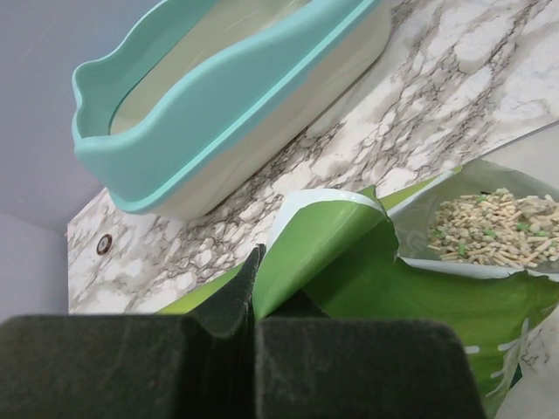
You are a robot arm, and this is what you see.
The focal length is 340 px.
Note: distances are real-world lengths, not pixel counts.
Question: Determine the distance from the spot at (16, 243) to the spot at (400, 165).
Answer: 70 cm

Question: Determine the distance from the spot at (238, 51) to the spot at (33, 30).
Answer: 37 cm

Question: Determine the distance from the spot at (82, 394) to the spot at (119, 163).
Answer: 40 cm

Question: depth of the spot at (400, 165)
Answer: 37 cm

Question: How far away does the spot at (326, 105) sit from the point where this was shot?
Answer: 45 cm

